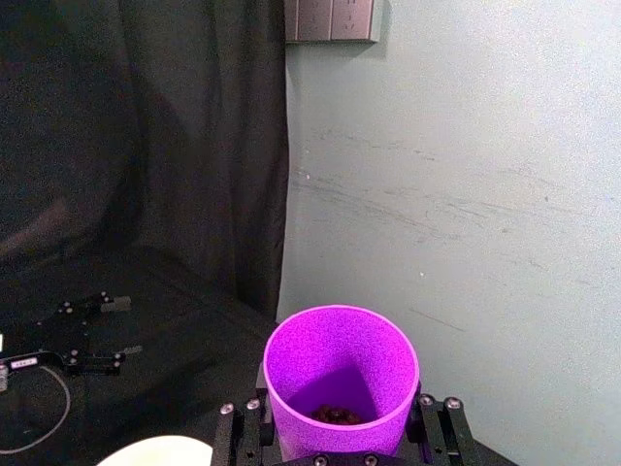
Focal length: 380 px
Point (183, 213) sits 0.92 metres from the camera.
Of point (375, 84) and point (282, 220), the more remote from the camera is point (282, 220).
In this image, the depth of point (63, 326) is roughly 0.43 metres.
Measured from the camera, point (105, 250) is 0.86 metres away.
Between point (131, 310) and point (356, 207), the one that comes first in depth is point (131, 310).
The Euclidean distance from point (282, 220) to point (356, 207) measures 0.21 metres.
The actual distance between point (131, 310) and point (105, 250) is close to 0.26 metres.
